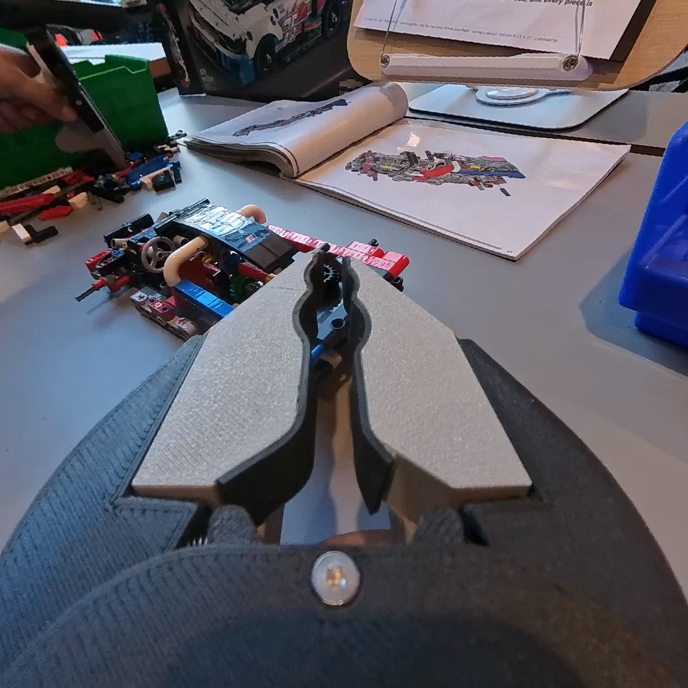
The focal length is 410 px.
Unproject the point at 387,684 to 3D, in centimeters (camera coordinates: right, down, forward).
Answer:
(0.4, 3.4, 4.6)

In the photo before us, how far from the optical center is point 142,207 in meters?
0.420

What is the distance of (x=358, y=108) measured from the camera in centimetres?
43.3

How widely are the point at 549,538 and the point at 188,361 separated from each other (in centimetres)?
7.3

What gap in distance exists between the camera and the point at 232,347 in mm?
93

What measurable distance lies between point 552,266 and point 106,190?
47.3 cm

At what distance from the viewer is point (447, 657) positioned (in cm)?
4.8

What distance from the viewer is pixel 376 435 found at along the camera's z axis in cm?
7.5

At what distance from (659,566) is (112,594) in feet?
0.232

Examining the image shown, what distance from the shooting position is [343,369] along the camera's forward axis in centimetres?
23.2

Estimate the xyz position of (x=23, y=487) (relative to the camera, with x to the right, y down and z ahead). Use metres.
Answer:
(-0.161, 0.069, 0.208)

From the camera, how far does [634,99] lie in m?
0.440

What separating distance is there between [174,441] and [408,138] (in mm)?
447

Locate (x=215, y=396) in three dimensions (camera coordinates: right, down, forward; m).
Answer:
(-0.026, 0.009, 0.081)

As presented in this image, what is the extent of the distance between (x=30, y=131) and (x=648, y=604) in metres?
0.671

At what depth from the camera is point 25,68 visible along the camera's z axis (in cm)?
38.2

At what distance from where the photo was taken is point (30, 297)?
12.90 inches
